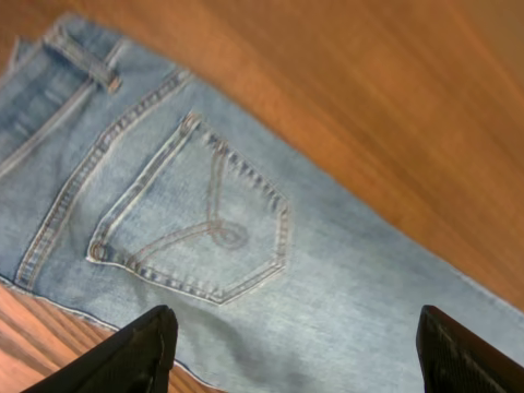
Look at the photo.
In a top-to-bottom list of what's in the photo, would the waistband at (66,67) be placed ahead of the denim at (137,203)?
yes
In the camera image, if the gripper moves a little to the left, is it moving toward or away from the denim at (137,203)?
toward
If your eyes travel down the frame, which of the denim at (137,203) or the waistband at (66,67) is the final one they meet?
the denim
